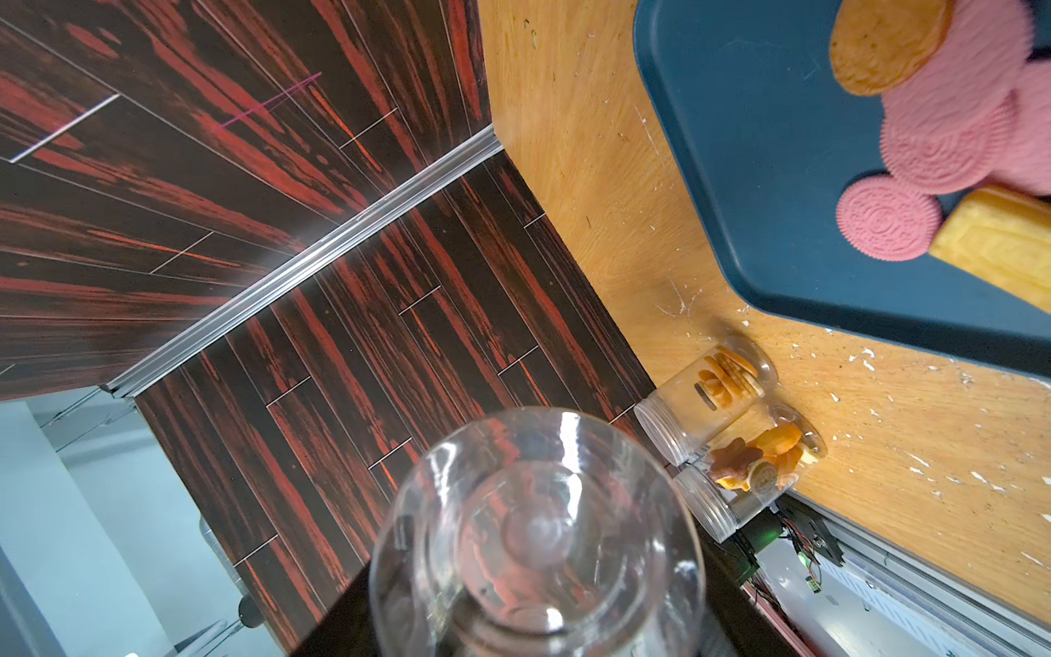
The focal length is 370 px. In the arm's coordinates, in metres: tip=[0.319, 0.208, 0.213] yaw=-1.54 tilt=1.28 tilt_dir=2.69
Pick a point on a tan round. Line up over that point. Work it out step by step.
Tan round: at (888, 35)
Where the gripper would land: right of the image
Offset right in the image ≈ -0.060 m
Offset up in the image ≈ -0.024 m
Image right, in the arm's axes = (cos(yaw), sin(yaw)) = (cos(-1.54), sin(-1.54)) = (0.031, -1.000)
Image up, in the arm's axes = (-sin(yaw), cos(yaw)) = (1.000, 0.031)
Move = offset right * image right + offset up * image up = -0.060 * (0.031, -1.000) + (-0.024) * (1.000, 0.031) = (-0.026, 0.059) m
New position = tip + move = (0.319, 0.208) + (-0.026, 0.059) = (0.293, 0.267) m
Distance to move = sqrt((-0.026)^2 + 0.059^2) = 0.064 m
Already lined up (within 0.02 m)? 0.064 >= 0.02, so no
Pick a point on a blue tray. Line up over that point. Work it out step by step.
Blue tray: at (772, 138)
Where the gripper would land: right of the image
Offset right in the image ≈ -0.063 m
Offset up in the image ≈ -0.099 m
Image right, in the arm's axes = (cos(yaw), sin(yaw)) = (cos(-1.54), sin(-1.54)) = (0.031, -1.000)
Image up, in the arm's axes = (-sin(yaw), cos(yaw)) = (1.000, 0.031)
Move = offset right * image right + offset up * image up = -0.063 * (0.031, -1.000) + (-0.099) * (1.000, 0.031) = (-0.101, 0.060) m
New position = tip + move = (0.319, 0.208) + (-0.101, 0.060) = (0.218, 0.268) m
Distance to move = sqrt((-0.101)^2 + 0.060^2) = 0.117 m
Already lined up (within 0.02 m)? 0.117 >= 0.02, so no
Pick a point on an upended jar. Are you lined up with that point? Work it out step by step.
Upended jar: at (731, 377)
Where the gripper would land: right of the image
Offset right in the image ≈ 0.078 m, ignoring height (the point only appears left of the landing spot because of the viewpoint)
Offset up in the image ≈ -0.259 m
Image right, in the arm's axes = (cos(yaw), sin(yaw)) = (cos(-1.54), sin(-1.54)) = (0.031, -1.000)
Image up, in the arm's axes = (-sin(yaw), cos(yaw)) = (1.000, 0.031)
Move = offset right * image right + offset up * image up = 0.078 * (0.031, -1.000) + (-0.259) * (1.000, 0.031) = (-0.257, -0.086) m
New position = tip + move = (0.319, 0.208) + (-0.257, -0.086) = (0.062, 0.122) m
Distance to move = sqrt((-0.257)^2 + (-0.086)^2) = 0.271 m
Lined up (within 0.02 m)? 0.271 >= 0.02, so no
